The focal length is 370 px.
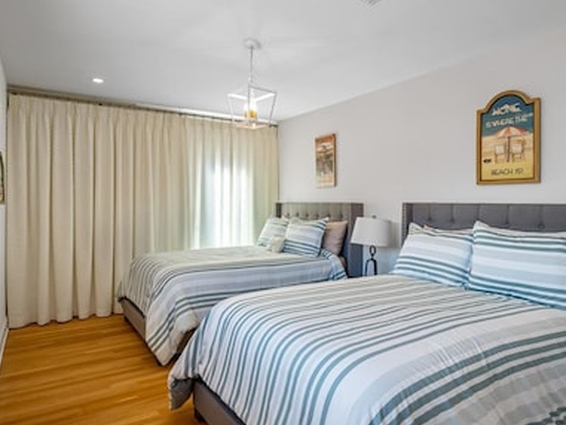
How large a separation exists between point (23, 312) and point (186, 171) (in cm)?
227

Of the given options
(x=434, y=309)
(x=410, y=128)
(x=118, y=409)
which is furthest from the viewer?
(x=410, y=128)

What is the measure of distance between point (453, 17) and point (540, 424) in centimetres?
220

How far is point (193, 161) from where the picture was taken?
478 centimetres

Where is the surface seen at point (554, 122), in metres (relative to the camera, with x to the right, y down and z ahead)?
(1.86, -0.62, 2.51)

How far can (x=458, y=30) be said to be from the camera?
245cm

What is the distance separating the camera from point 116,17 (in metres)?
2.30

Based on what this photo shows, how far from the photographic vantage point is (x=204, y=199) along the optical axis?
4.89m

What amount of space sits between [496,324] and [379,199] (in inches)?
87.1

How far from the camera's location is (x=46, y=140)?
388 centimetres

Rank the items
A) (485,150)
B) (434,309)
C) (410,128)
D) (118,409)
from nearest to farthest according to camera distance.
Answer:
(434,309), (118,409), (485,150), (410,128)

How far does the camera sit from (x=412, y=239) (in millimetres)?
2964

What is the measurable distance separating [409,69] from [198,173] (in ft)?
9.32

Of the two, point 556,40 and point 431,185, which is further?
point 431,185

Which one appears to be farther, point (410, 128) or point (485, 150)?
point (410, 128)

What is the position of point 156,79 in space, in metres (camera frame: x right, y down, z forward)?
(-1.21, -1.28, 3.51)

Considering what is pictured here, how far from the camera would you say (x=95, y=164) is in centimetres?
417

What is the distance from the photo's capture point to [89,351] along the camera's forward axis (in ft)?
10.7

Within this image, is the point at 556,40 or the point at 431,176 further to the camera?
the point at 431,176

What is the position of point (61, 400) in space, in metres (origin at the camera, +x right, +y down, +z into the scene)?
(-1.43, 1.21, 2.48)

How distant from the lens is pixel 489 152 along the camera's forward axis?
2856mm

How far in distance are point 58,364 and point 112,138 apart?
7.88ft

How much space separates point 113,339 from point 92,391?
1.01 meters
